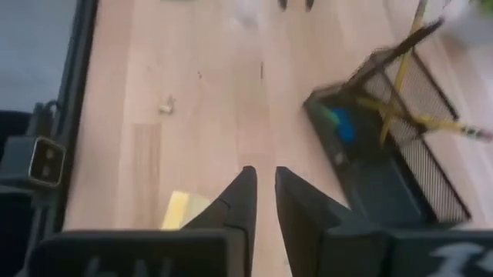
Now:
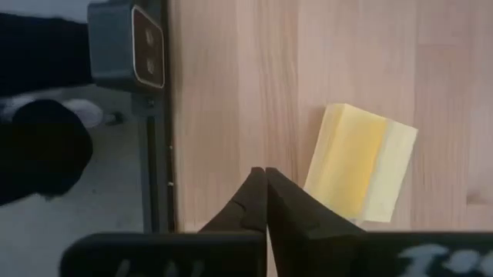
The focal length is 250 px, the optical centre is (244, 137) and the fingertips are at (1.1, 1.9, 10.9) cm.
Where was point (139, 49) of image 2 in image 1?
[38, 161]
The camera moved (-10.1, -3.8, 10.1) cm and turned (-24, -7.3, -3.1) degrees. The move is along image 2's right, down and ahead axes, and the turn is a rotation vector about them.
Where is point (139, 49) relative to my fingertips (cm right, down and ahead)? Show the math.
Same point in image 1: (38, 161)
Lens distortion: small
With the camera's turn undone = (38, 161) rotated by (24, 7.3, 3.1) degrees = (79, 46)
Parallax in x = 79 - 139 = -60 px
Pixels from centre = 79 - 244 = -165 px
Depth = (focal length * move right - pixels from centre * move ahead) / parallax = (250 * (-10.1) - (-165) * 10.1) / (-60) = (-2525 - (-1666.5)) / (-60) = -858.5 / (-60) = 14.3 cm
Right of the camera = (x - centre x) * depth / focal length = (139 - 244) * 14.3 / 250 = -6.0 cm
Down from the camera = (y - centre y) * depth / focal length = (49 - 137) * 14.3 / 250 = -5.0 cm
Offset = (right, down, depth) - fingertips = (-6.0, -5.0, 14.3) - (1.1, 1.9, 10.9) = (-7.1, -6.9, 3.4) cm
Is that point where the fingertips would close? no
